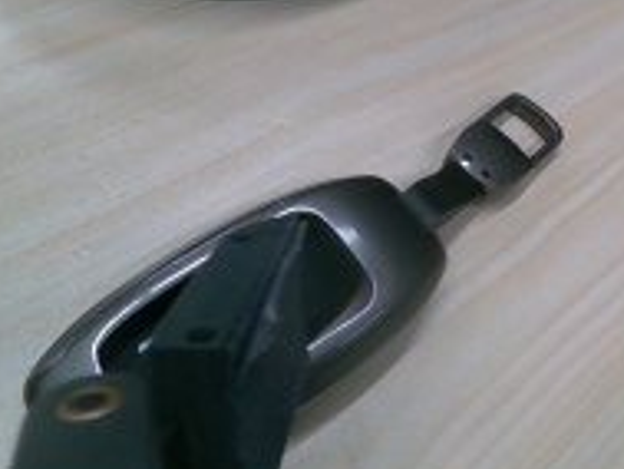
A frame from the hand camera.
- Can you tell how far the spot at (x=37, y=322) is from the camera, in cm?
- 15.3 cm
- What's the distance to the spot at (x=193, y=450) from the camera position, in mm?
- 74 mm
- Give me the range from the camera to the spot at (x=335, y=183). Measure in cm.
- 16.8 cm
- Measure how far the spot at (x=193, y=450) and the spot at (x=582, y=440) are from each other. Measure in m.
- 0.120 m
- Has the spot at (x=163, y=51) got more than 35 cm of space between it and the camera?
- no
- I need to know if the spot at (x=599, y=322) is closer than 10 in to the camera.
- yes
